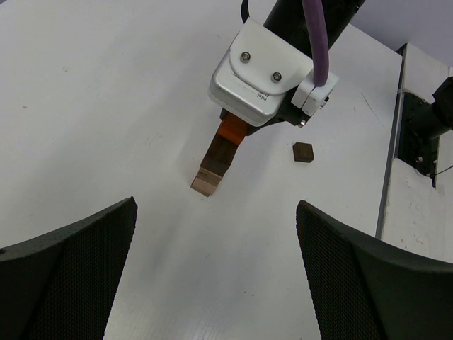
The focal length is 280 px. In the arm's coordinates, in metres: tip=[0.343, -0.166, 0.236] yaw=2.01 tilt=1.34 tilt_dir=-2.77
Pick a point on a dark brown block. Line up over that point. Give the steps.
Dark brown block: at (302, 150)
Going straight down, the gripper lands at: (174, 260)
Error right in the image: about 0.195 m
Error up in the image: about 0.184 m
Image right, in the arm's axes = (cos(yaw), sin(yaw)) = (cos(2.01), sin(2.01)) = (-0.425, 0.905)
Image up, in the arm's axes = (-sin(yaw), cos(yaw)) = (-0.905, -0.425)
Move = error right * image right + error up * image up = 0.195 * (-0.425, 0.905) + 0.184 * (-0.905, -0.425) = (-0.249, 0.098) m
Goal = tip + move = (0.343, -0.166) + (-0.249, 0.098) = (0.094, -0.068) m
Distance to move = sqrt((-0.249)^2 + 0.098^2) = 0.268 m
Lined up before the move (within 0.02 m)? 0.268 >= 0.02, so no
